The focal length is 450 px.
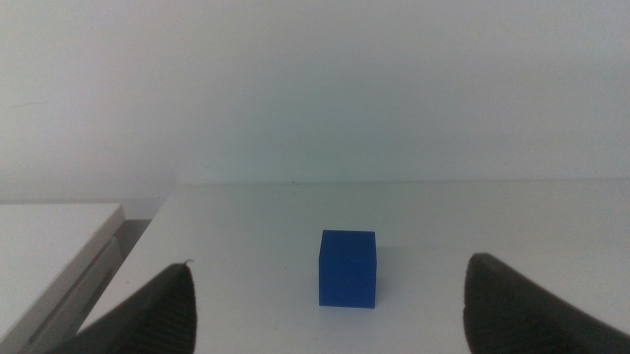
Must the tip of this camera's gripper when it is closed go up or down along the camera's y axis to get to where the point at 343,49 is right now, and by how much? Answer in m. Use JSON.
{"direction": "up", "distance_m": 0.194}

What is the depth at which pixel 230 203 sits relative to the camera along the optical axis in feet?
1.95

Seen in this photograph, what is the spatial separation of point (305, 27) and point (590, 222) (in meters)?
0.42

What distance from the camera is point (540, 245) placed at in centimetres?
49.2

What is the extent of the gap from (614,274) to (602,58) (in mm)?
291

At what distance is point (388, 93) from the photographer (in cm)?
59.3

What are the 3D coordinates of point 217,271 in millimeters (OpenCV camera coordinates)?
(-100, 97, 457)

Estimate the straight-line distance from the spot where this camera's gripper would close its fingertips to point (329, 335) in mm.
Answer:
275

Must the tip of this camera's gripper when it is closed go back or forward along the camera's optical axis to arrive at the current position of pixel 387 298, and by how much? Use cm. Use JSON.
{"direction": "forward", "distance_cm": 29.6}

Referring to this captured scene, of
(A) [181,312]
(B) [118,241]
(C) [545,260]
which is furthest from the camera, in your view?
(B) [118,241]

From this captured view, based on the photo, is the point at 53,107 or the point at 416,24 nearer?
the point at 416,24

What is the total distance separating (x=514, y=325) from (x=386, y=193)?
525 mm

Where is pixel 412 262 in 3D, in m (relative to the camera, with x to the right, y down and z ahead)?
(0.103, 0.089, 0.468)

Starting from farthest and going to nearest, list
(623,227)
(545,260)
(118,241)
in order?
(118,241) → (623,227) → (545,260)

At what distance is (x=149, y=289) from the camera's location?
0.331 feet

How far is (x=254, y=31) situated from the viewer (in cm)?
56.3

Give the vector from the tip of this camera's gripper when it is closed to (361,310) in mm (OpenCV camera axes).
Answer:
(39, 89, 283)

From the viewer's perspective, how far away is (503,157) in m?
0.63

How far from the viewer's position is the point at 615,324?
1.240ft

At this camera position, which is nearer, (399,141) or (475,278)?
(475,278)

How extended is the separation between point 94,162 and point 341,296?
17.10 inches

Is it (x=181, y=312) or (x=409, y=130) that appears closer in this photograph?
(x=181, y=312)

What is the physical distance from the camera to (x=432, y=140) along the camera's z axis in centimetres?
61.9

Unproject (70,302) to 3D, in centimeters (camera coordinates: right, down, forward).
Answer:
(-25.4, 13.1, 46.7)

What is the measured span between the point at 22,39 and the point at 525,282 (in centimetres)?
66.1

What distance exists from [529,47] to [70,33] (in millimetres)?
581

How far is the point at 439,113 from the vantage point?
23.77 inches
